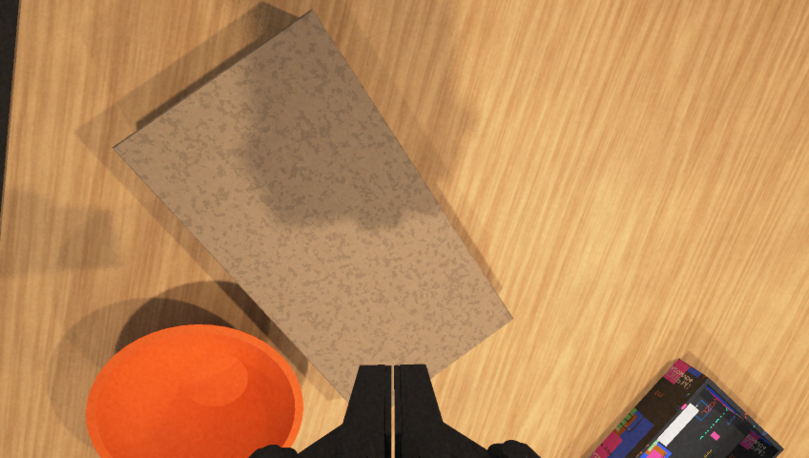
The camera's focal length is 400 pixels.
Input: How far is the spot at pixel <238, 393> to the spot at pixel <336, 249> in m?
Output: 0.11
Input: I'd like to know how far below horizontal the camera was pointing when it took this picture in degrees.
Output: 71
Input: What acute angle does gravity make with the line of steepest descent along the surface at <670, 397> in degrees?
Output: 0
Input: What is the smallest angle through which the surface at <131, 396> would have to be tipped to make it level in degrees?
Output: 46
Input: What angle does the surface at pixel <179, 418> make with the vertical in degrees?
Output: 49
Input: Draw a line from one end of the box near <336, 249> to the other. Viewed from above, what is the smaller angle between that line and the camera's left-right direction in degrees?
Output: 56
